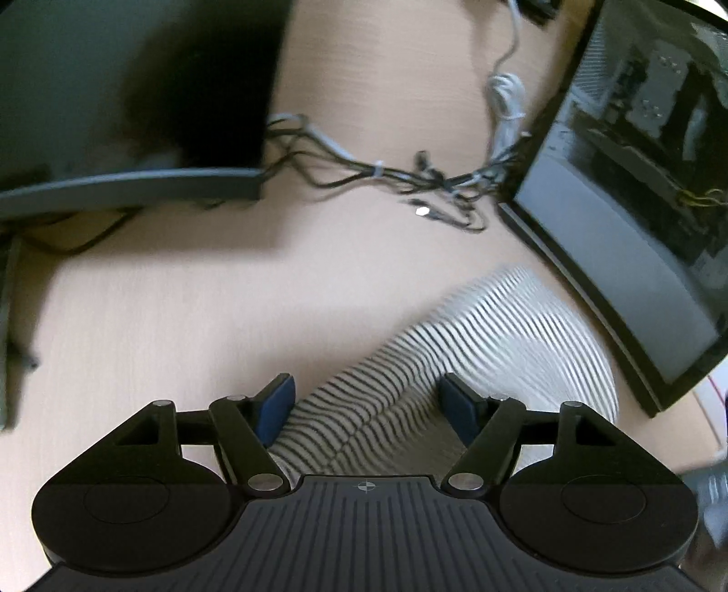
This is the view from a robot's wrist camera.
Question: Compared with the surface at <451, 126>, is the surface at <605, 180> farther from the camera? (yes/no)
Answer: no

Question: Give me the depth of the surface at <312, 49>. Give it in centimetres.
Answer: 28.1 centimetres

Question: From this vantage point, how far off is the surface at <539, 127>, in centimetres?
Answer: 36.8 centimetres

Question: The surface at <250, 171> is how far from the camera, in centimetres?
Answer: 16.0 centimetres

